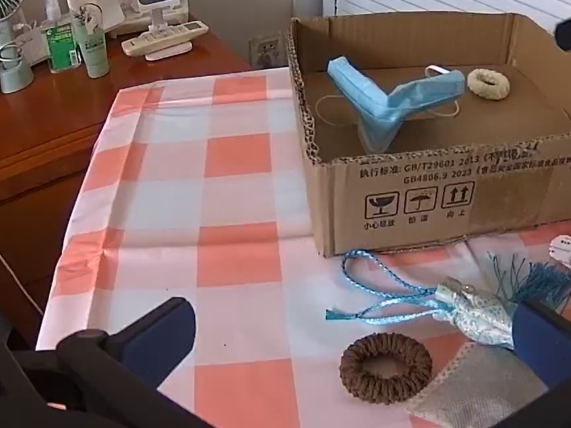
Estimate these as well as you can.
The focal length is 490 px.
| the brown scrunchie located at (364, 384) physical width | 48 millimeters |
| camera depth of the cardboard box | 294 millimeters |
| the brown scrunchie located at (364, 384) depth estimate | 236 millimeters |
